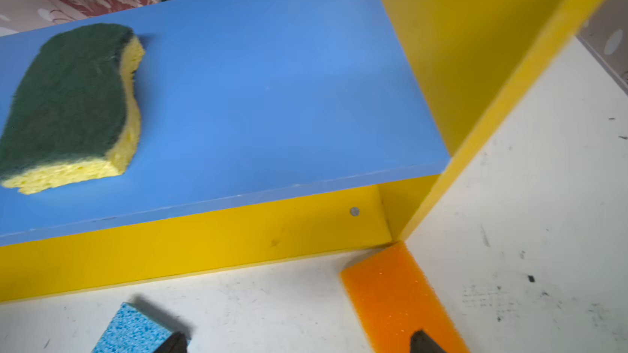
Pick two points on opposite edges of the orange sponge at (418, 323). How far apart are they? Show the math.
True size ≈ 6.7 cm
Endpoints: (372, 349), (444, 310)
Size in pixels = sqrt((444 - 372)^2 + (349 - 310)^2) = 82 px
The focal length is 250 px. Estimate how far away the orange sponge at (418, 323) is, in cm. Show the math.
Distance = focal length * true size / size in pixels = 250 * 6.7 / 82 = 20.4 cm
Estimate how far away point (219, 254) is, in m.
0.261
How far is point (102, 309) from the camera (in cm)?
26.4
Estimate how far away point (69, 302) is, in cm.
27.1
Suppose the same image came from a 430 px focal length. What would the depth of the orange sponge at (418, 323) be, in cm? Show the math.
Distance = focal length * true size / size in pixels = 430 * 6.7 / 82 = 35.1 cm
